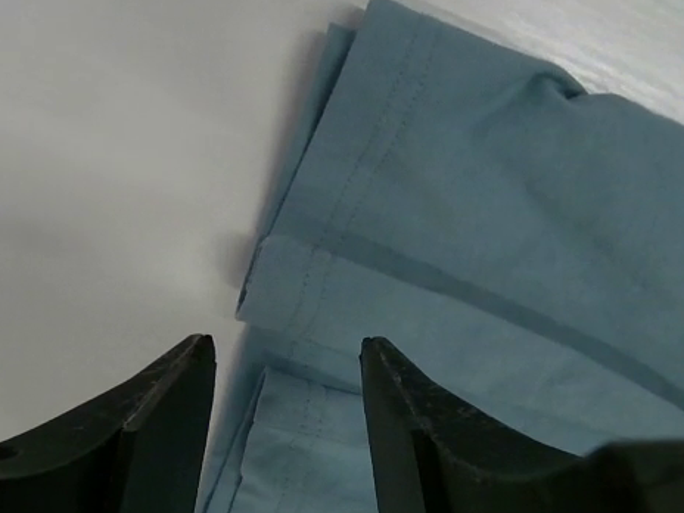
<question>Locate a stitched hem and estimate the distance from the camera (inches).</question>
<answer>(319, 269), 7 inches</answer>
<question>Point (386, 211) — depth? A rough figure will do.</question>
<answer>around 8 inches</answer>
<question>Need depth of point (445, 260) from the camera. A rough figure will do.</question>
<answer>around 8 inches</answer>
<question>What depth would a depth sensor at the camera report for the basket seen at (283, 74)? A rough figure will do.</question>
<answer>basket not found</answer>
